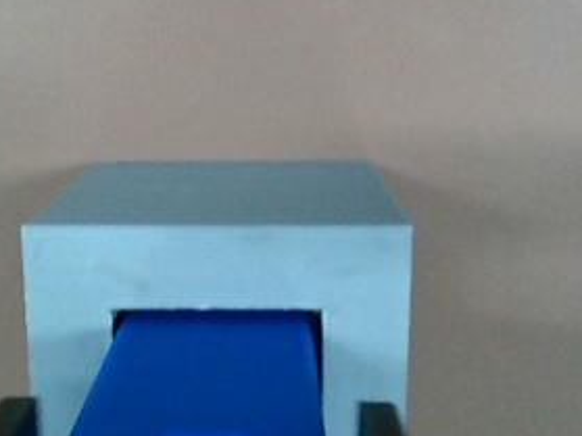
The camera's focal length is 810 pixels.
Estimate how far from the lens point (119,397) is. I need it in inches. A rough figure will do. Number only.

6

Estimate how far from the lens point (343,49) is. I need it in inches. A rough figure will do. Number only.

10

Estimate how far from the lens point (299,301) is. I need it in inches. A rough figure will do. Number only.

7

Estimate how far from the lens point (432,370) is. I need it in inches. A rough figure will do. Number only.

11

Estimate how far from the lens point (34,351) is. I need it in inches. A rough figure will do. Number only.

8

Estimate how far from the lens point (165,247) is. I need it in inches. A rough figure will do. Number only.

7

